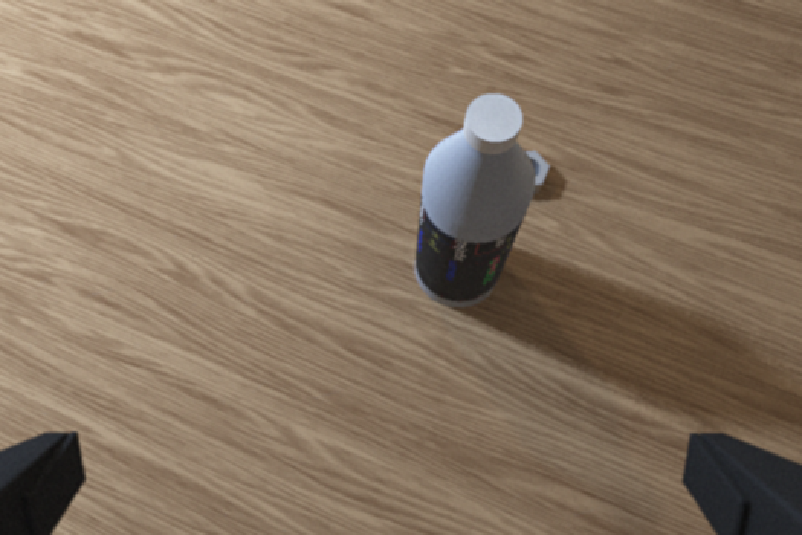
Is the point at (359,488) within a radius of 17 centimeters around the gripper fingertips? No.
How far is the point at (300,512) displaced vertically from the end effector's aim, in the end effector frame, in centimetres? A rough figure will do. Down by 27 centimeters.
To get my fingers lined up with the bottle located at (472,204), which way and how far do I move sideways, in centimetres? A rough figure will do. Right by 6 centimeters.
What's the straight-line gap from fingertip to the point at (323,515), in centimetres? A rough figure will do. Approx. 43 centimeters.
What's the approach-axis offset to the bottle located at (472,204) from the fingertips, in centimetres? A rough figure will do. Approx. 31 centimeters.
